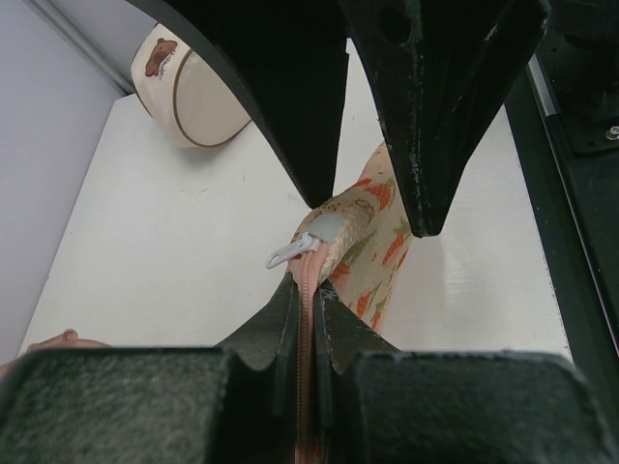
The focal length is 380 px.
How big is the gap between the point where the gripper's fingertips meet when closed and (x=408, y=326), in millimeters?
249

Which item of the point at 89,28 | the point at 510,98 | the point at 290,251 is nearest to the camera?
the point at 290,251

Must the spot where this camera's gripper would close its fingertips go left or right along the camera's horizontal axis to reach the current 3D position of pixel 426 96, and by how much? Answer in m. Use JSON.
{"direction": "right", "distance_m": 0.033}

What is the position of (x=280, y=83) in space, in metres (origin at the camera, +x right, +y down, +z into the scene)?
(-0.011, -0.054, 0.133)

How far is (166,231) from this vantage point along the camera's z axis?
21.81 inches

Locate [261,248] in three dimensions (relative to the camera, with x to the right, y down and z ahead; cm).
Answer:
(-6.3, 1.4, 47.7)

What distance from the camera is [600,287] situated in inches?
12.86

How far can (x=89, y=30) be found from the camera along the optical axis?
71.5cm

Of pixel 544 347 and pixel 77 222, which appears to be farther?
pixel 77 222

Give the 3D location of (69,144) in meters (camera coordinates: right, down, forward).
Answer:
(-0.445, -0.172, 0.688)

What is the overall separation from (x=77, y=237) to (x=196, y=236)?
251mm

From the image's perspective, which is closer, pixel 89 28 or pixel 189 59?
pixel 189 59

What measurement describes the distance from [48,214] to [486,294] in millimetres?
675

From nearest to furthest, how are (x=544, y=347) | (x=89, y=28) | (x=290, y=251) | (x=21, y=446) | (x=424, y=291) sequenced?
(x=21, y=446), (x=290, y=251), (x=544, y=347), (x=424, y=291), (x=89, y=28)

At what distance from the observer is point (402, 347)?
1.190ft

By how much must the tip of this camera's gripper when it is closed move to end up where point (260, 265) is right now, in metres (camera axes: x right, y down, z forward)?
(-0.061, 0.016, 0.316)

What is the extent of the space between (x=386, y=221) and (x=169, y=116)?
1.355 feet

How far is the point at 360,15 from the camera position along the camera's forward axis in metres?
0.09

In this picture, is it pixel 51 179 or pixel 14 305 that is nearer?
pixel 14 305

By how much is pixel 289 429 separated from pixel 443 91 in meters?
0.10

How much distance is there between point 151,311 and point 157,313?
1.1 centimetres

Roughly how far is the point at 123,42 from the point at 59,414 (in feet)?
2.89

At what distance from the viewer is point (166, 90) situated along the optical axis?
19.06 inches

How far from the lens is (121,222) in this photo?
0.60 meters

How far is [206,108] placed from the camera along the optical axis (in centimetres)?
51.7

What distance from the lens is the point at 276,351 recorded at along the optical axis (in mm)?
76

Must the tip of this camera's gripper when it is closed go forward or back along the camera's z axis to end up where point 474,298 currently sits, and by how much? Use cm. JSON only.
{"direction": "forward", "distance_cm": 20.9}
